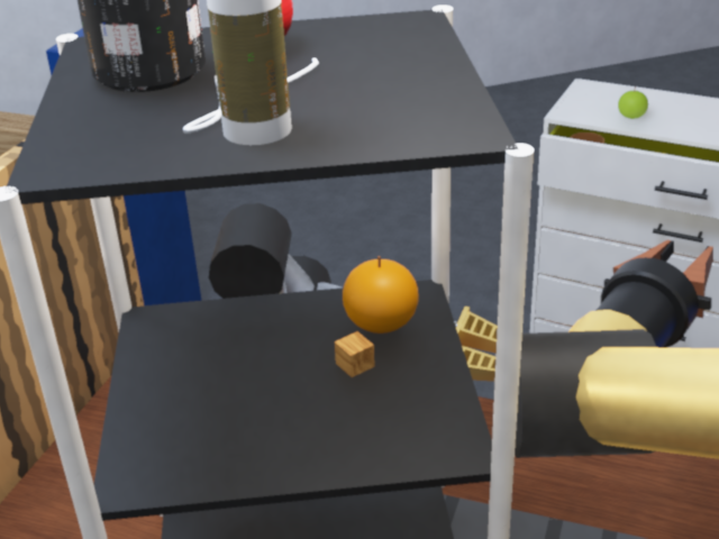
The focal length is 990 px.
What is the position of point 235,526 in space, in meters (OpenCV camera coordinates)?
(-0.132, 0.274, 1.056)

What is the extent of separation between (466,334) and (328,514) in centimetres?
25.0

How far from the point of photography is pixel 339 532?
1.043 metres

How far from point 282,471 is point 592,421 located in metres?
0.237

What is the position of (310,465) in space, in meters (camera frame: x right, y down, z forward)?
(-0.037, 0.149, 0.754)

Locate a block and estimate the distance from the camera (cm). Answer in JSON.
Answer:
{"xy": [354, 354], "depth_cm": 82.8}

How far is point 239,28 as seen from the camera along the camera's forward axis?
0.574 metres

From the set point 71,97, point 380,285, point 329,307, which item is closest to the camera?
point 71,97

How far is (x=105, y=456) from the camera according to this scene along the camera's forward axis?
77.0 centimetres

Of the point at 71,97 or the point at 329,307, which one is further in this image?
the point at 329,307

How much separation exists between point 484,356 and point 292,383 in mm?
320

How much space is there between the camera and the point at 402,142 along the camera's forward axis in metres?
0.610

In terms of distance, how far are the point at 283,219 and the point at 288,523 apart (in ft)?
1.063

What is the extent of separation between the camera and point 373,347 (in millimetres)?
839

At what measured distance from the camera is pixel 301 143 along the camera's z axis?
2.017 ft

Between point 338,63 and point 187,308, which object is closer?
point 338,63

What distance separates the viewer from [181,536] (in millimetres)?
1047

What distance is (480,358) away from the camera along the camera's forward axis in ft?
3.565
